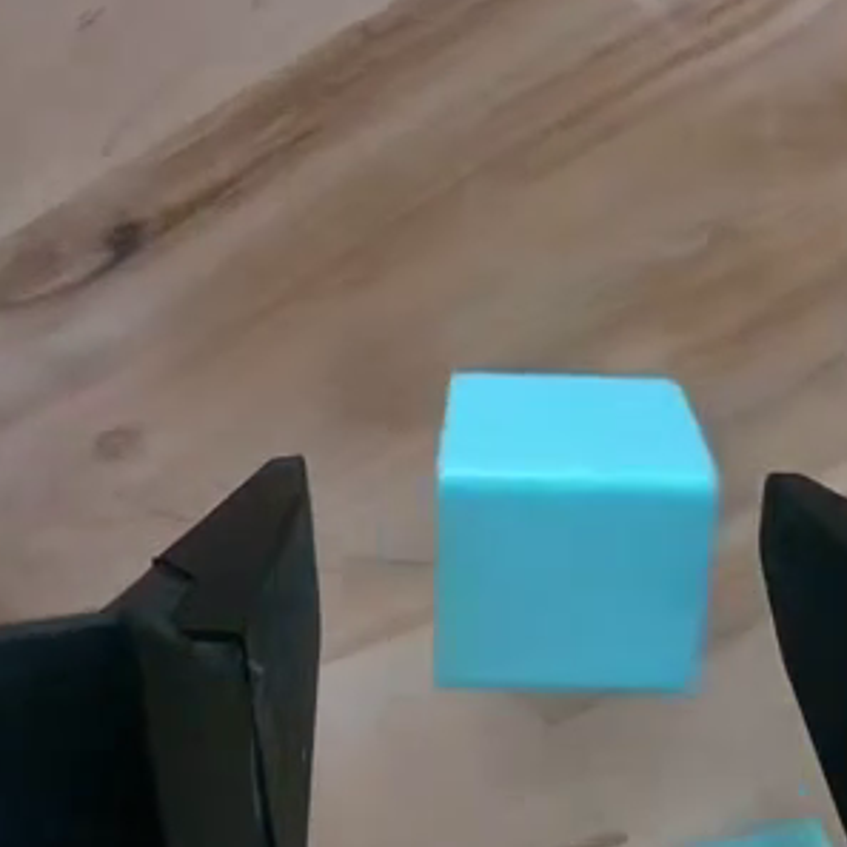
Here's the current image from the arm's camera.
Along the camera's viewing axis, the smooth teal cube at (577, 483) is 4 inches out.
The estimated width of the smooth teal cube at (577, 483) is 1 inch.
